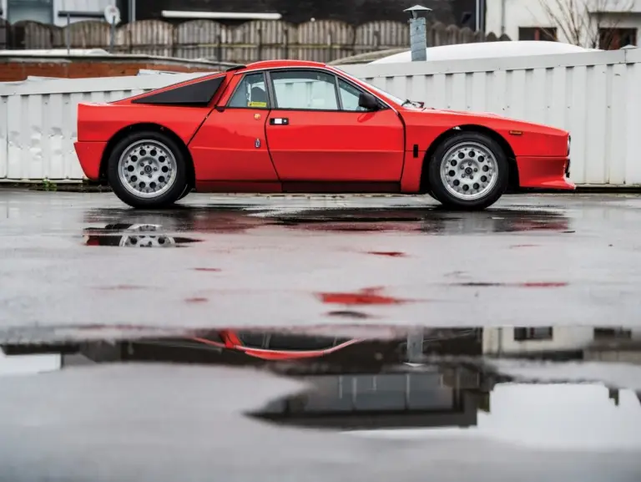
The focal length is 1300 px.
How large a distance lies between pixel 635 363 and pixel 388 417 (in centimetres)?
120

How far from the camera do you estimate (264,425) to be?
3568 mm

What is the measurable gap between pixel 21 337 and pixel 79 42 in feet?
85.1

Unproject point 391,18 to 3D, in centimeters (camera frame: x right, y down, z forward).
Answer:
(183, -576, 3359)

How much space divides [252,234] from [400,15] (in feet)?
82.7

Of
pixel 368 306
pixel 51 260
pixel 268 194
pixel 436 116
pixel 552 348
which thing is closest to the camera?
pixel 552 348

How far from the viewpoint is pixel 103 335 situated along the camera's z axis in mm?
4891

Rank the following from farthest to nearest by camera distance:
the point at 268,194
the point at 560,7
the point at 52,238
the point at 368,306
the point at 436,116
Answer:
the point at 560,7 → the point at 268,194 → the point at 436,116 → the point at 52,238 → the point at 368,306

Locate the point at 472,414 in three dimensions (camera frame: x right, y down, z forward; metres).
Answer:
(0.43, 0.49, 3.69)

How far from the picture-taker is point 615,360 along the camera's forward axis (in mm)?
4477

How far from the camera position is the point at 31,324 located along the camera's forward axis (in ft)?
17.0

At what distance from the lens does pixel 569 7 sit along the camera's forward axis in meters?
31.5

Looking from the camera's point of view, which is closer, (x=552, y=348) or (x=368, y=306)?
(x=552, y=348)

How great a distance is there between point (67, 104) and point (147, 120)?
17.9 ft

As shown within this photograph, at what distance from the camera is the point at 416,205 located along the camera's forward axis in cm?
1272

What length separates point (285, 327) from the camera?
5.07m

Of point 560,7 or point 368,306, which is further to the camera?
point 560,7

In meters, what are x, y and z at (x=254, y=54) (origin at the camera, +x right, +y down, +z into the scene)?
(-1.51, -4.30, 29.91)

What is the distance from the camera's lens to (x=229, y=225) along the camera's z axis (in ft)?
32.9

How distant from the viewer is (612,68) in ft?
50.8

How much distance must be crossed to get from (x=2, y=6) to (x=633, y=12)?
52.0 ft

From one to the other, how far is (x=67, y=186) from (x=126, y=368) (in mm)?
12818

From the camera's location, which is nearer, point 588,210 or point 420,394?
point 420,394
